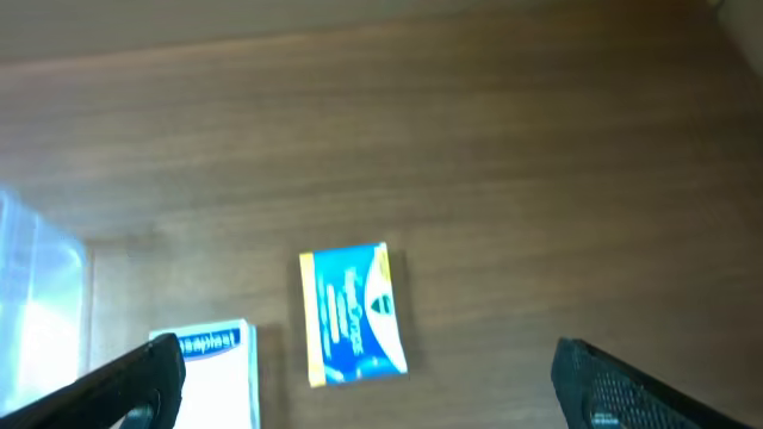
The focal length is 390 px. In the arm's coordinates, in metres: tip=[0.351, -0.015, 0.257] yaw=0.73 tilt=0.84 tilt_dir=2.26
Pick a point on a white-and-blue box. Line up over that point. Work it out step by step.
White-and-blue box: at (355, 353)
Spot straight below the gripper: (367, 371)
Error right in the picture ≈ -0.010 m
Error up in the picture ≈ 0.014 m
Picture right, in the arm's axes = (cos(yaw), sin(yaw)) = (cos(0.73), sin(0.73)) = (0.745, 0.667)
Picture up, in the arm's axes = (-sin(yaw), cos(yaw)) = (-0.667, 0.745)
Move = error right × picture right + error up × picture up = -0.010 × (0.745, 0.667) + 0.014 × (-0.667, 0.745) = (-0.017, 0.004) m
Goal = tip + move = (0.351, -0.015) + (-0.017, 0.004) = (0.334, -0.011) m
Distance to move = √((-0.017)² + 0.004²) = 0.017 m
Lined up already (within 0.02 m)? 0.017 < 0.02, so yes
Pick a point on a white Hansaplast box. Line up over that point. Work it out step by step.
White Hansaplast box: at (218, 344)
Spot straight below the gripper: (367, 371)
Error right in the picture ≈ -0.121 m
Error up in the picture ≈ 0.020 m
Picture right, in the arm's axes = (cos(yaw), sin(yaw)) = (cos(0.73), sin(0.73)) = (0.745, 0.667)
Picture up, in the arm's axes = (-sin(yaw), cos(yaw)) = (-0.667, 0.745)
Move = error right × picture right + error up × picture up = -0.121 × (0.745, 0.667) + 0.020 × (-0.667, 0.745) = (-0.103, -0.066) m
Goal = tip + move = (0.351, -0.015) + (-0.103, -0.066) = (0.248, -0.081) m
Distance to move = √((-0.103)² + (-0.066)²) = 0.122 m
Lined up already (within 0.02 m)? 0.122 ≥ 0.02, so no
